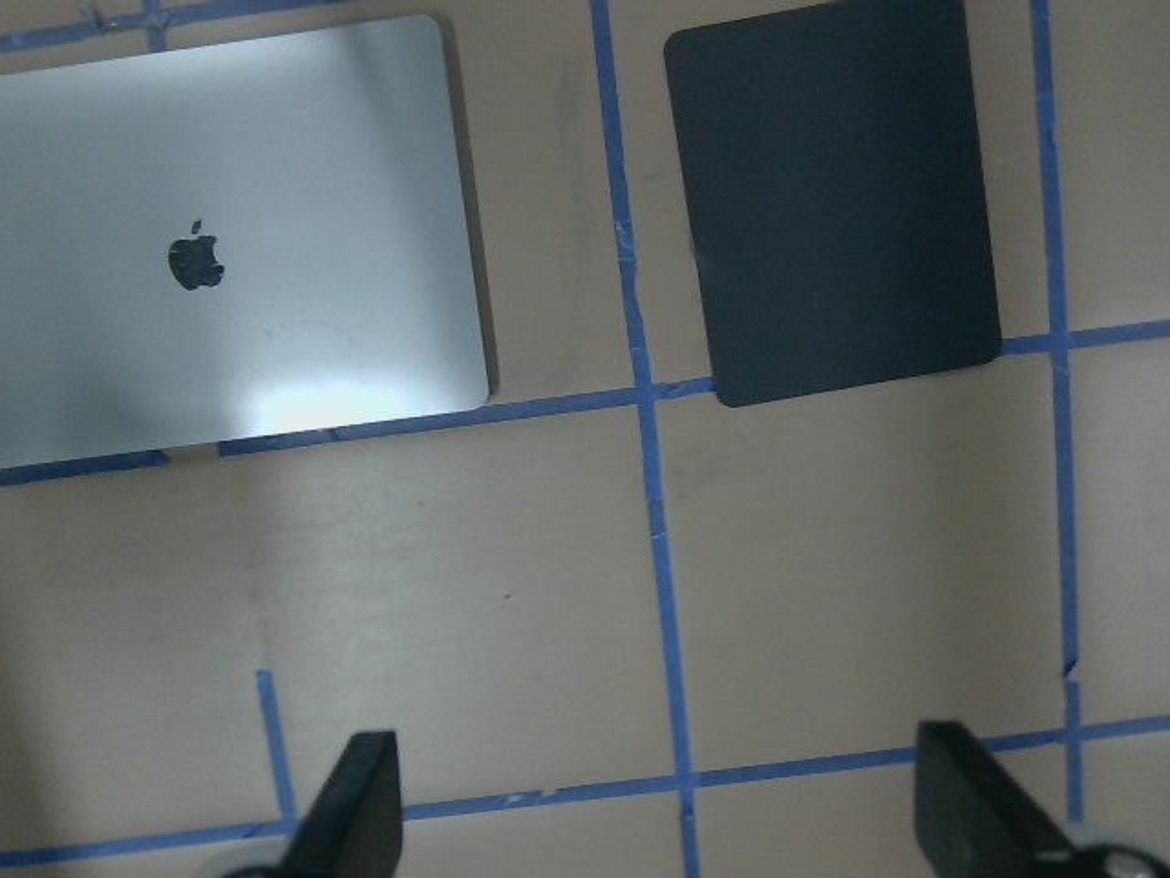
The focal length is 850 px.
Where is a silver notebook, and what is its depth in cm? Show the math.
Pixel: (236, 236)
Edges: (196, 48), (247, 438)
Apparent size = √((247 - 196)² + (438 - 48)²) = 393 px
Physical size ≈ 21.1 cm
Depth = focal length · physical size / apparent size = 850 · 21.1 / 393 = 45.6 cm
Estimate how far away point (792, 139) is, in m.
0.460
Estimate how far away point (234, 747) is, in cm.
51.0
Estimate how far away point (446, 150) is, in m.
0.457
